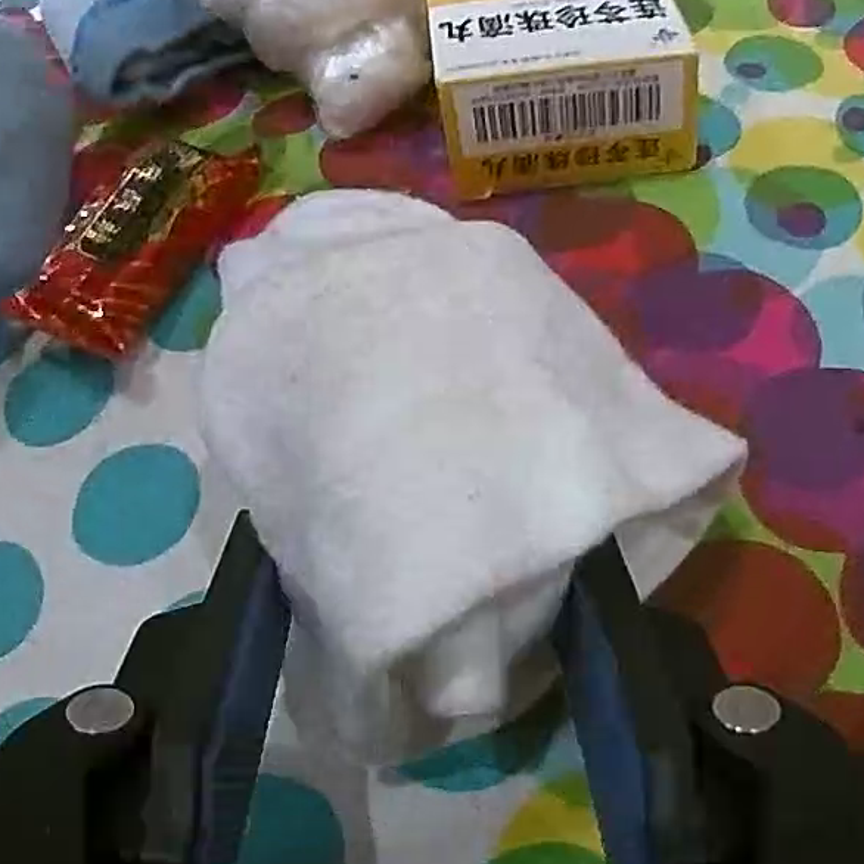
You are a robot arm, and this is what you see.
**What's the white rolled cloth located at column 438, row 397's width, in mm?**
57

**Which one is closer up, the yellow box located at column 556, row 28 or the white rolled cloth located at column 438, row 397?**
white rolled cloth

